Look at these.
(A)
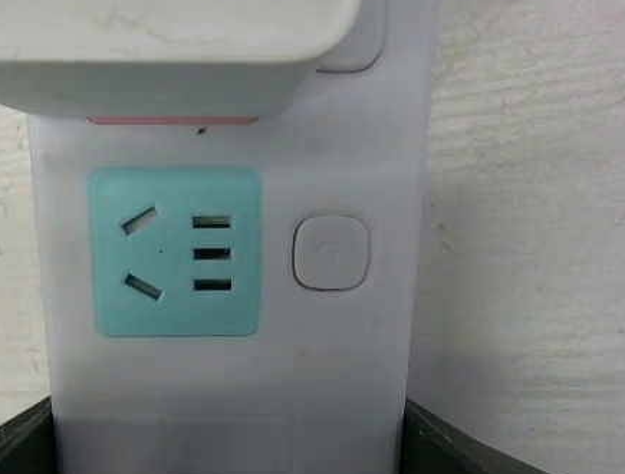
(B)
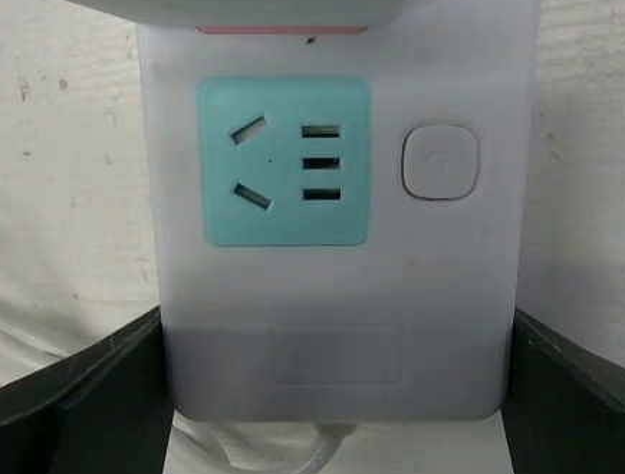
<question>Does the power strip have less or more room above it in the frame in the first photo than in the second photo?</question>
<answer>more</answer>
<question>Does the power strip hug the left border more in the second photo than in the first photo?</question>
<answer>no</answer>
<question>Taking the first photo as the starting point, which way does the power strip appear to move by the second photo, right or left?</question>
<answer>right</answer>
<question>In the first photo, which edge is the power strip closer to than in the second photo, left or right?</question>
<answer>left</answer>
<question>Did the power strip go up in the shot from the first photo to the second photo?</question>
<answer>yes</answer>
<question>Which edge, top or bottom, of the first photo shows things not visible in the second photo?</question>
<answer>top</answer>
